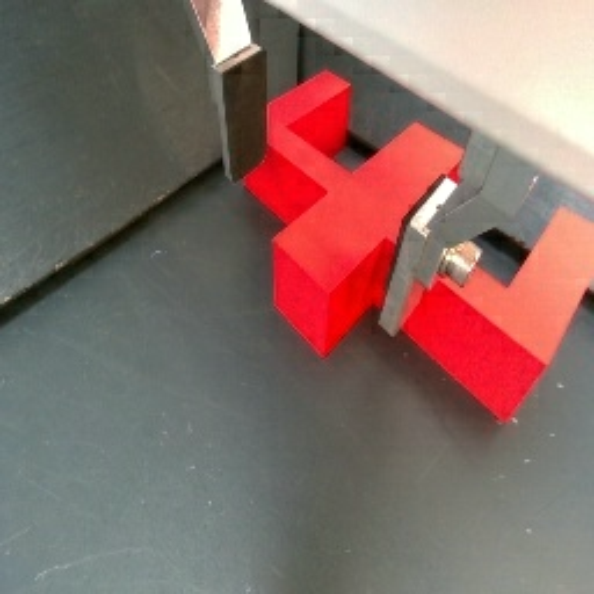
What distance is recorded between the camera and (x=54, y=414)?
0.447 ft

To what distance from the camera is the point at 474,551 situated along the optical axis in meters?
0.115

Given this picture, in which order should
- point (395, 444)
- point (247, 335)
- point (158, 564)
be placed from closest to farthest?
point (158, 564), point (395, 444), point (247, 335)

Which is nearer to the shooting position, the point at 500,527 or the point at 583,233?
the point at 500,527

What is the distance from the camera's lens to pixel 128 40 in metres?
0.180

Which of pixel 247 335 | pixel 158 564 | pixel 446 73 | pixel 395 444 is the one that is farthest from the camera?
pixel 247 335

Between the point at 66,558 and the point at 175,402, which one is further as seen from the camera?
the point at 175,402

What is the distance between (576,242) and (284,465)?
13.2 cm

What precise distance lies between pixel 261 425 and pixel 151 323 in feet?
0.200

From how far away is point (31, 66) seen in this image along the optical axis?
15.8 cm

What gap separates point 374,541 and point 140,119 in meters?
0.177

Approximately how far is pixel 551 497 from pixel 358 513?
0.067m

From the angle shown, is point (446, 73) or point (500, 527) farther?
point (500, 527)

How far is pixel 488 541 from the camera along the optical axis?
0.116m

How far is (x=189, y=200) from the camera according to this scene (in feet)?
0.659

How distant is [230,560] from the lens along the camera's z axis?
4.43 inches

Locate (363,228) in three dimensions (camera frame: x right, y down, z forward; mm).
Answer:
(29, -21, 146)

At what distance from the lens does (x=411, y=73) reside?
0.072 m

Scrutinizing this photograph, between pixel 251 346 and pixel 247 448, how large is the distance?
0.034 m

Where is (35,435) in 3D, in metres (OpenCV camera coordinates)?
(-0.093, 0.037, 0.132)

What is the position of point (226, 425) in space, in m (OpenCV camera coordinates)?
(-0.024, 0.035, 0.135)

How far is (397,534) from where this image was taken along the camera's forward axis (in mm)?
117

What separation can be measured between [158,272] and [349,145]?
132 mm
